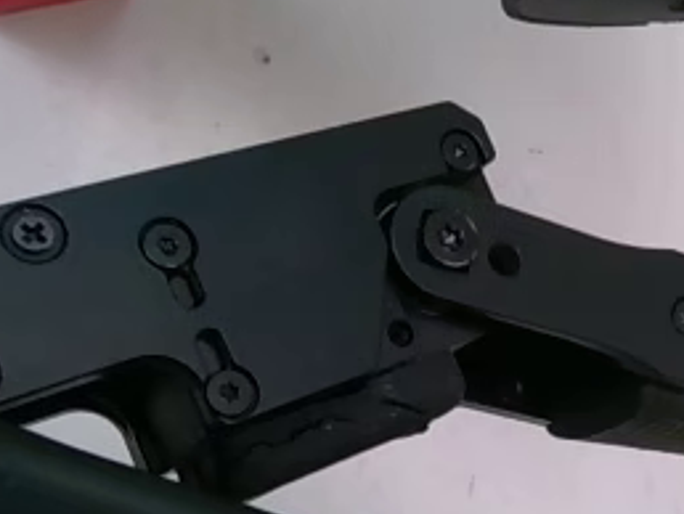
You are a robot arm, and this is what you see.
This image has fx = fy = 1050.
Could you estimate how far the surface at (345, 197) is from the camera, in millimetres? Number only.
Answer:
92
Determine the distance from the surface at (123, 152) to the surface at (356, 91). Report lengths in millimetres. Number only.
Answer:
91
How much distance separates the camera from the surface at (104, 364), in millimetres? Number only.
Answer:
80
nearer the camera? the surface at (123, 152) or the surface at (359, 186)
Answer:
surface at (359, 186)
please estimate depth for the surface at (603, 59)
Report lengths in millimetres. Number only.
Answer:
450
I need to know which is nearer the camera, the surface at (247, 427) or the surface at (356, 91).
Answer:
surface at (247, 427)
